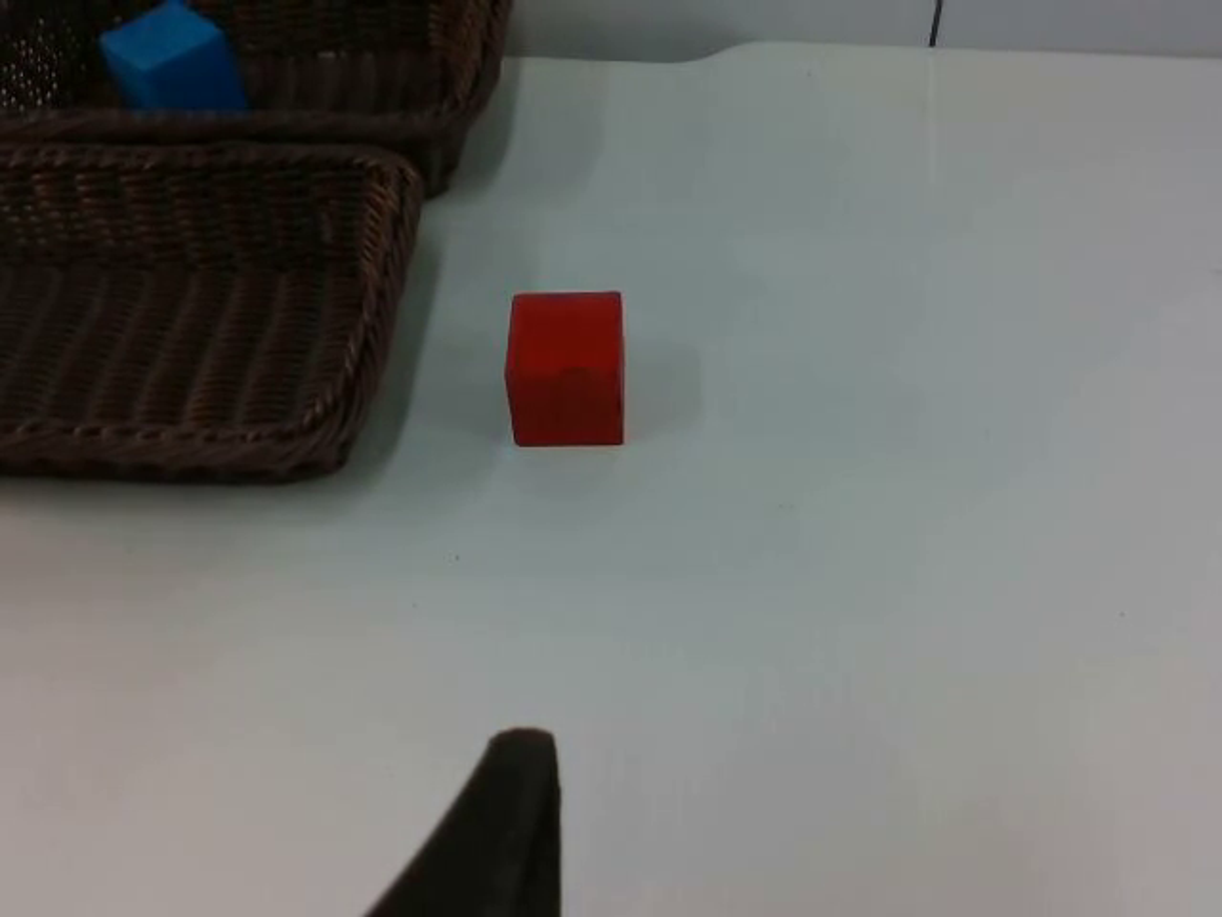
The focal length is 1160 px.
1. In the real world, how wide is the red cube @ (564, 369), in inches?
roughly 1.9 in
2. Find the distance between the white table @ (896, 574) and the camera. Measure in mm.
roughly 468 mm
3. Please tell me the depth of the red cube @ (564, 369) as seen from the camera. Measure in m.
roughly 0.482 m
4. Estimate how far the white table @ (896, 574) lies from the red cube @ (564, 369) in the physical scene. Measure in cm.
roughly 15.9 cm
